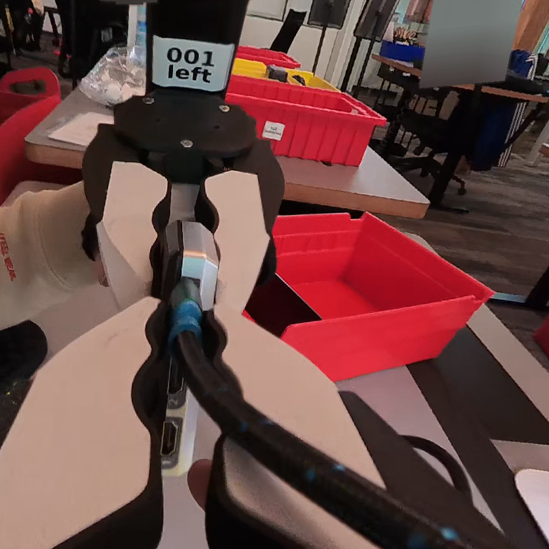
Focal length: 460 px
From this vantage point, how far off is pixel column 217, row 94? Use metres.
Estimated at 0.263 m.
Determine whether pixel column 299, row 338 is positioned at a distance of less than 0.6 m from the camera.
Yes
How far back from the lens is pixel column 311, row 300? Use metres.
Looks like 0.650 m.
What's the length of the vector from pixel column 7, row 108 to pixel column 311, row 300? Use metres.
0.974 m or so.
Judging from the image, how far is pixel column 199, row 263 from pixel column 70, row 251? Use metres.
About 0.224 m.
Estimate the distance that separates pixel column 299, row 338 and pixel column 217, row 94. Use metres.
About 0.223 m apart.
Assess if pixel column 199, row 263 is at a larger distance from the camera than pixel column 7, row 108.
No
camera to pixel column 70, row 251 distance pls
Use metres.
Roughly 0.331 m from the viewpoint.
